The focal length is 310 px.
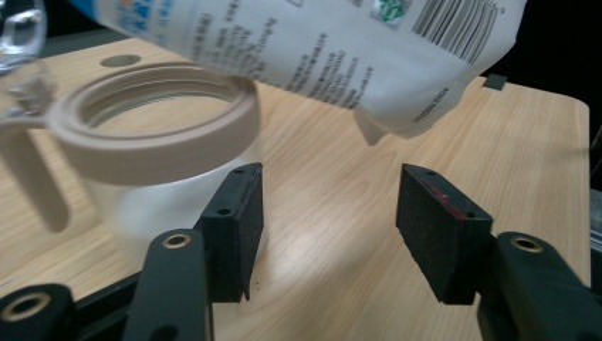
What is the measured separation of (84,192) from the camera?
8.36 inches

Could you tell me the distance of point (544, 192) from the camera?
0.723 ft

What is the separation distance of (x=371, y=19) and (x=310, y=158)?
143mm

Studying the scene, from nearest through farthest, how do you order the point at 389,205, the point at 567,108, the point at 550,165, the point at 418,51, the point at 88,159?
the point at 88,159 → the point at 418,51 → the point at 389,205 → the point at 550,165 → the point at 567,108

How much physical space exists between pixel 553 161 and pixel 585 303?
25.7cm

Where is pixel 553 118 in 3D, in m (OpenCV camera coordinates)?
(0.251, -0.052, 0.304)

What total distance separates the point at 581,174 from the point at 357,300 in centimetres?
21.8

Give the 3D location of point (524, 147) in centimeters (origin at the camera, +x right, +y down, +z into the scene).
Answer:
(19.4, -2.1, 26.6)

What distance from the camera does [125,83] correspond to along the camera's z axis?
14.2cm

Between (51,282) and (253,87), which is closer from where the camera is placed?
(253,87)

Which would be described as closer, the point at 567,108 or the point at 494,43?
the point at 494,43

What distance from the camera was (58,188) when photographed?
0.511 ft

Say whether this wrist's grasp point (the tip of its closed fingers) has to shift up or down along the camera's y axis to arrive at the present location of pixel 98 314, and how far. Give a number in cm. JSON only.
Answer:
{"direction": "down", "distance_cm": 2.0}

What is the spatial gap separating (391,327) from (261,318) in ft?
0.202

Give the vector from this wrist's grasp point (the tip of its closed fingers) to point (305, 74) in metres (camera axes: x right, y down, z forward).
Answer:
(-0.008, -0.044, 0.003)

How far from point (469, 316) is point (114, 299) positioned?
156 millimetres

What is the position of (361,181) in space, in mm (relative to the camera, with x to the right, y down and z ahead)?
(44, 7, 227)

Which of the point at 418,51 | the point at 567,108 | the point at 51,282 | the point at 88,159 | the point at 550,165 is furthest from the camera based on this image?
the point at 567,108

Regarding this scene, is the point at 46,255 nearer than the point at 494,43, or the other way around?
the point at 494,43

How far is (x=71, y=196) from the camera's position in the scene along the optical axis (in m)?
0.209

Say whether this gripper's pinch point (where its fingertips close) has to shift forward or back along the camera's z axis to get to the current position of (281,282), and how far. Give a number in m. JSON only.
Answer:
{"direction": "forward", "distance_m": 0.049}

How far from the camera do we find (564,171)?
0.788 ft

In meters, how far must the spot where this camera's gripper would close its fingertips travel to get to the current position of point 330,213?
0.091

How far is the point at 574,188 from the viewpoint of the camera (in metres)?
0.225

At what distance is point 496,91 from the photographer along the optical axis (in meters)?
0.350

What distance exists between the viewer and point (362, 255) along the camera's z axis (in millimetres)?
177

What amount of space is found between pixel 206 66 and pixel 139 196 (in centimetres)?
5.5
